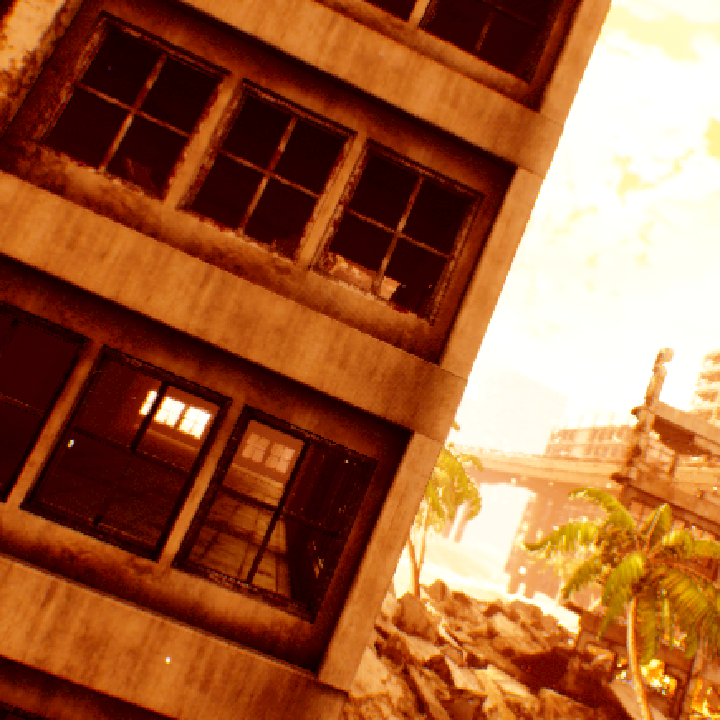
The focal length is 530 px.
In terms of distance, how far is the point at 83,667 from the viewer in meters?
4.28

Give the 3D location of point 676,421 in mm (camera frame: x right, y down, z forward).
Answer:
(13443, 2645, 22436)

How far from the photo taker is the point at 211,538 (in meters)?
8.45

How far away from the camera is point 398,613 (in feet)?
62.3

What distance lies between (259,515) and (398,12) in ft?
35.9

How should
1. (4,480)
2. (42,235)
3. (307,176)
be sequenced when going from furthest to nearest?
(307,176) > (4,480) > (42,235)

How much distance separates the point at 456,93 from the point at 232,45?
2.35 metres

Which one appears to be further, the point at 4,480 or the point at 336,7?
the point at 4,480

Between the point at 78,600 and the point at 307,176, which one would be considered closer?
the point at 78,600

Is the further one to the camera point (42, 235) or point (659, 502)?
point (659, 502)

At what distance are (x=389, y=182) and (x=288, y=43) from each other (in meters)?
2.36

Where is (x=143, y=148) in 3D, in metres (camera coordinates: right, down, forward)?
(-3.85, -3.74, 9.55)

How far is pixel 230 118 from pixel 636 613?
17.3 metres

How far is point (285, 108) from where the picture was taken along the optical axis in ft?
18.2

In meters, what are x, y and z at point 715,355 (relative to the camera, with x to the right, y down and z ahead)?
(51.76, -0.58, 77.06)

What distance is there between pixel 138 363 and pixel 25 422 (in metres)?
9.58

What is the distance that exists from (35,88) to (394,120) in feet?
11.5

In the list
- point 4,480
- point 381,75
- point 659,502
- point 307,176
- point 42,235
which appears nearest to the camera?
point 42,235

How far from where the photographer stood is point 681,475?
51934 mm

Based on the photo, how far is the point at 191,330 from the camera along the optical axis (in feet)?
15.9

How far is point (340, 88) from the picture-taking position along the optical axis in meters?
5.60

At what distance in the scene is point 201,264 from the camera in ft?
16.3

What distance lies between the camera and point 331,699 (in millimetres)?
4514
